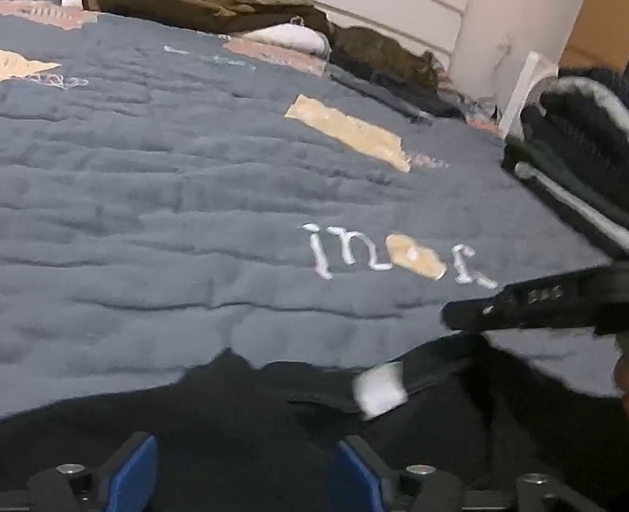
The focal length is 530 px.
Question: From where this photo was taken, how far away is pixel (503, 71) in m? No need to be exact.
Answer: about 2.0m

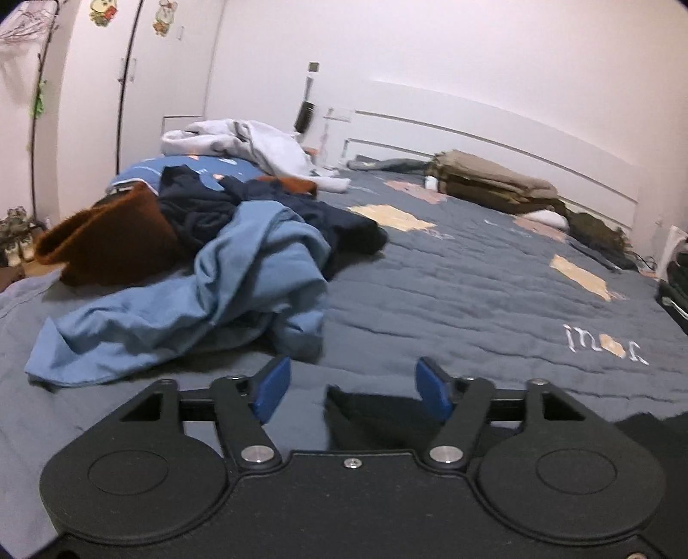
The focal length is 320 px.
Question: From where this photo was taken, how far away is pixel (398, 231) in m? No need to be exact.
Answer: about 0.7m

